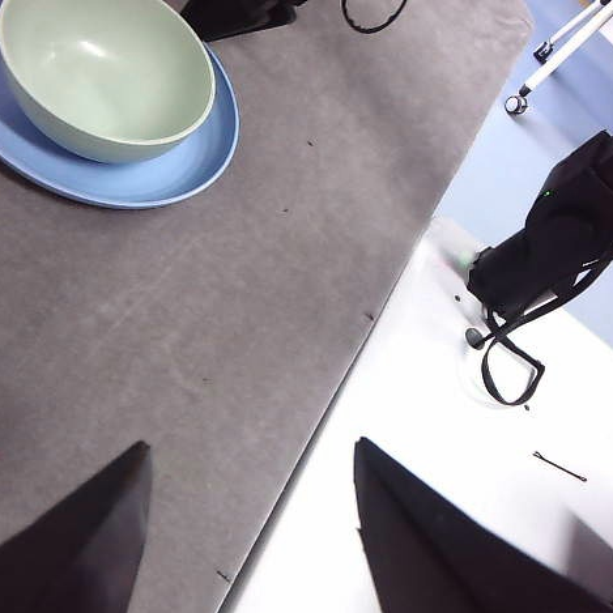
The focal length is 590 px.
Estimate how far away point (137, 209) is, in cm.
40.9
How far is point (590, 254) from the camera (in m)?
0.416
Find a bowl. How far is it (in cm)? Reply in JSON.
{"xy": [111, 77], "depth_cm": 43.9}
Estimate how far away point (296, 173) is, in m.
0.489
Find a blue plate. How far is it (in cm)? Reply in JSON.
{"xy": [173, 177], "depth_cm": 42.4}
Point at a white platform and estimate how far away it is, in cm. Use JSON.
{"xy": [414, 397], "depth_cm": 44.8}
